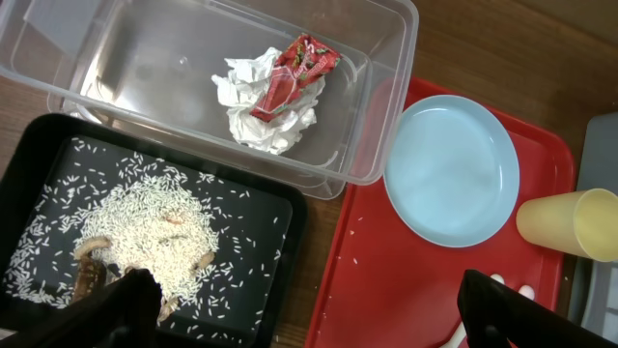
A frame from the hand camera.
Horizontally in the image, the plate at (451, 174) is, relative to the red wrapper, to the right.
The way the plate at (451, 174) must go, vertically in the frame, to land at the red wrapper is up.
